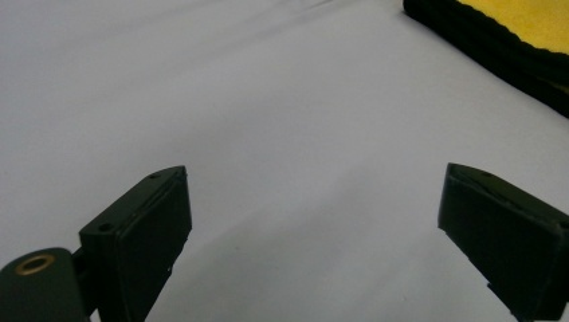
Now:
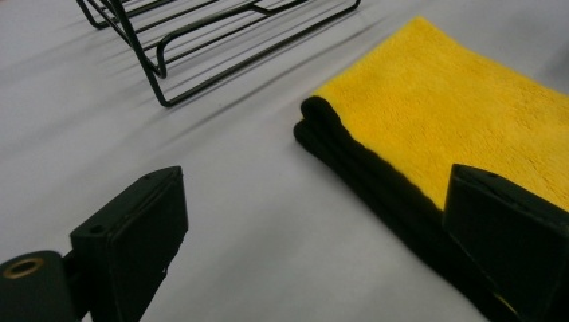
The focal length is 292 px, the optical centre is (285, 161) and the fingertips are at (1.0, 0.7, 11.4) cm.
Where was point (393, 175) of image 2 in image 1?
[495, 22]
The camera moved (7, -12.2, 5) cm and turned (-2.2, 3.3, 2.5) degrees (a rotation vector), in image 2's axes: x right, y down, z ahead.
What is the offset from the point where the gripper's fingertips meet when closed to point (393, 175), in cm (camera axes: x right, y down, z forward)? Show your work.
Same point in image 1: (495, 22)
Lens distortion: small
With the camera's turn undone = (495, 22) rotated by (2.2, -3.3, -2.5) degrees = (468, 5)
Disparity in y = 5 - 175 = -170 px
Pixels from centre = 5 - 161 = -156 px
Depth = (focal length * move down - pixels from centre * move ahead) / disparity = (292 * (-12.2) - (-156) * 5) / (-170) = (-3562.4 - (-780)) / (-170) = -2782.4 / (-170) = 16.4 cm
Right of the camera = (x - centre x) * depth / focal length = (393 - 285) * 16.4 / 292 = 6.1 cm
Down from the camera = (y - centre y) * depth / focal length = (175 - 161) * 16.4 / 292 = 0.8 cm
From the fingertips = (right, down, depth) - fingertips = (6.1, 0.8, 16.4) - (1.0, 0.7, 11.4) = (5.1, 0.1, 5.0) cm
Would the fingertips close on that exact spot? no
